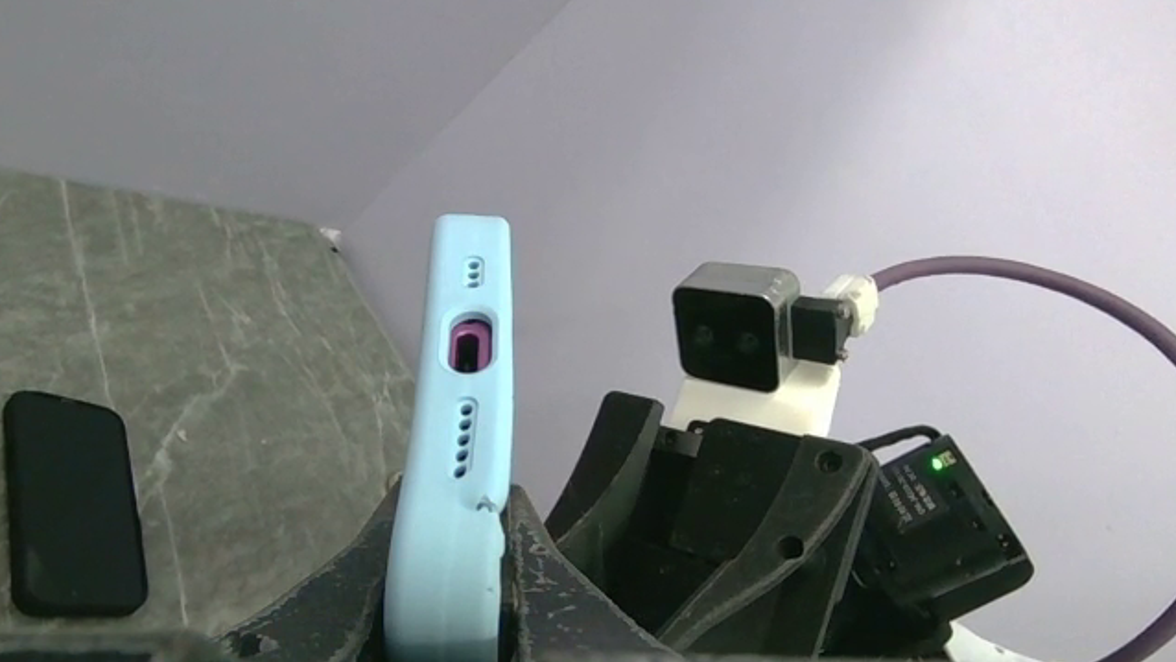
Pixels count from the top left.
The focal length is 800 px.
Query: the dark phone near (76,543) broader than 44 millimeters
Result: yes
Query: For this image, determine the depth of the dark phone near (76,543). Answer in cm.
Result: 47.0 centimeters or so.
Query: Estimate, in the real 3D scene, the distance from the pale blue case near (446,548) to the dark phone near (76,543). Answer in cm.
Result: It comes to 46.2 centimeters.
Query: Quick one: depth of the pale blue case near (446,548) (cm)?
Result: The pale blue case near (446,548) sits about 8.5 centimeters away.
